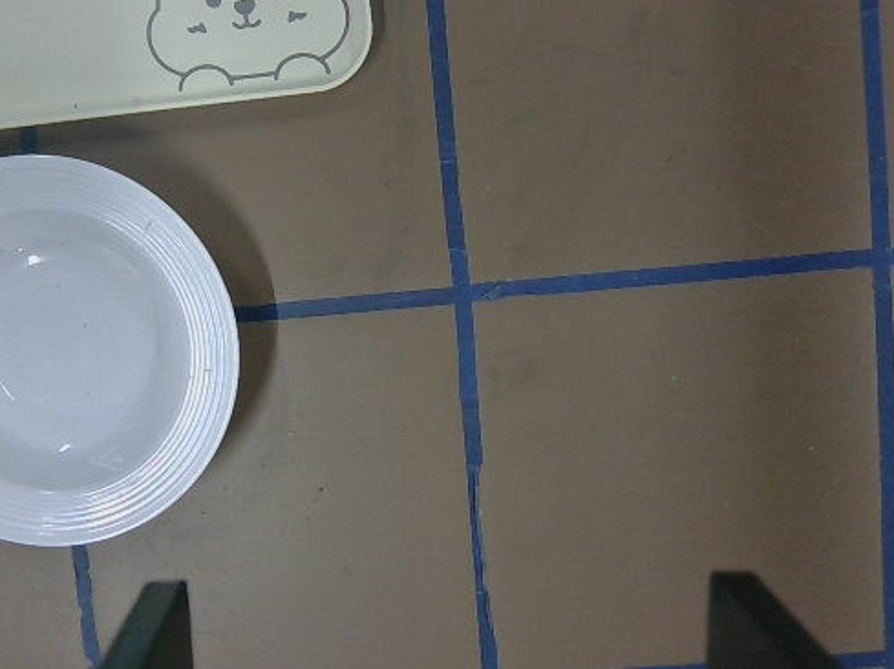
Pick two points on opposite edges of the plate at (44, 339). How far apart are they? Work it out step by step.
Actual span ≈ 22.3 cm
Edge pixels: (44, 156), (44, 543)
Span in the image = 543 − 156 = 387 px
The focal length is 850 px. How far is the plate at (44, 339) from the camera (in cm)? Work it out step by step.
Depth = focal length × actual span ÷ span in the image = 850 × 22.3 ÷ 387 = 49.0 cm
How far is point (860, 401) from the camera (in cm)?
48.8
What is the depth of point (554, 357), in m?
0.495
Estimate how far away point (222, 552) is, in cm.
51.7
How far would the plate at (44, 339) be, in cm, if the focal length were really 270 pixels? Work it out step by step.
Depth = focal length × actual span ÷ span in the image = 270 × 22.3 ÷ 387 = 15.6 cm
